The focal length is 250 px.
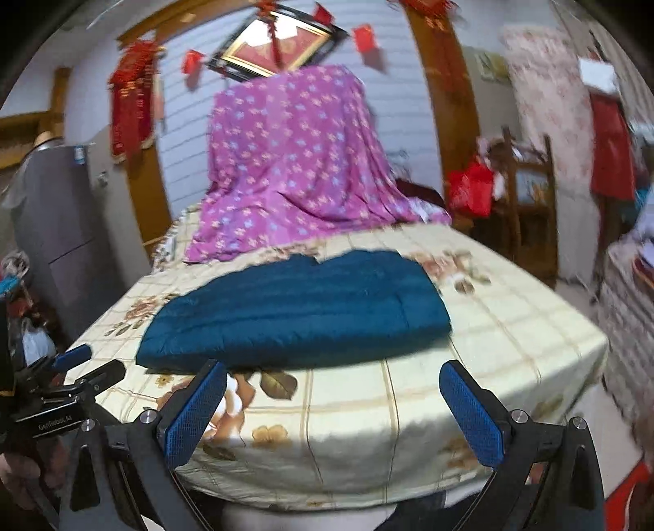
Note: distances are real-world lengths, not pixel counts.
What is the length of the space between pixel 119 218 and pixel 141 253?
352 millimetres

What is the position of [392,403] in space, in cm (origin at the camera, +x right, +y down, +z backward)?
(7.6, 13.4, -27.2)

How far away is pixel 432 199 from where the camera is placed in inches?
51.45

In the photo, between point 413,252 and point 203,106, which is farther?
point 203,106

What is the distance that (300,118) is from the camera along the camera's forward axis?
1117mm

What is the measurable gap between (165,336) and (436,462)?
49.3 centimetres

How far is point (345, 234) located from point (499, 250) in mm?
873

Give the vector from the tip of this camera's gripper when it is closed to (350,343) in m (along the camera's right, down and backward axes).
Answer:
(0.027, 0.032, -0.194)

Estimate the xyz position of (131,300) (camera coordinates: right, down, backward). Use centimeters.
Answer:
(-80.3, 4.1, -79.9)

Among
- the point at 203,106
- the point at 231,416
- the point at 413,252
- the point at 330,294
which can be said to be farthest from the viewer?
the point at 203,106

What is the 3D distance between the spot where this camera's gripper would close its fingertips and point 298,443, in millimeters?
189

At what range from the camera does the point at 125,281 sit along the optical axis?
160.0 centimetres

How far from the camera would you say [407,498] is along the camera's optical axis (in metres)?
0.371

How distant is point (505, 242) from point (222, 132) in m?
1.649

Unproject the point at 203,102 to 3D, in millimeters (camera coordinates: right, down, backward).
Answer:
(-793, -1190, -1123)

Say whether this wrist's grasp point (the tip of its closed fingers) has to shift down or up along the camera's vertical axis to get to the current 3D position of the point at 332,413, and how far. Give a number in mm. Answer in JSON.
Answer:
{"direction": "down", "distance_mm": 108}

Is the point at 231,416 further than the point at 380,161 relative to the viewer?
No

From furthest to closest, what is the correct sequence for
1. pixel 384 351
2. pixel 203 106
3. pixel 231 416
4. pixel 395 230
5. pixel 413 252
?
1. pixel 203 106
2. pixel 395 230
3. pixel 413 252
4. pixel 384 351
5. pixel 231 416

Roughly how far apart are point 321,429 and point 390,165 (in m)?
1.476

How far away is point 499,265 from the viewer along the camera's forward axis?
0.564 m

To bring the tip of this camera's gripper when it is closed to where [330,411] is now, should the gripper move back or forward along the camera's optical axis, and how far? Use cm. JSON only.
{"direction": "forward", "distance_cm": 14.8}

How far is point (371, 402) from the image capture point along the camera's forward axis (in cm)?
28.0

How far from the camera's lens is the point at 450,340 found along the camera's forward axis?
0.353m

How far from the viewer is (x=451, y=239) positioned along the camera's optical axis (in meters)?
0.800

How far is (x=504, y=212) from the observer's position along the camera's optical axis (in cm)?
102.3

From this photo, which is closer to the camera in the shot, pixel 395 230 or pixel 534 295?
pixel 534 295

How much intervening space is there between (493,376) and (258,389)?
0.320m
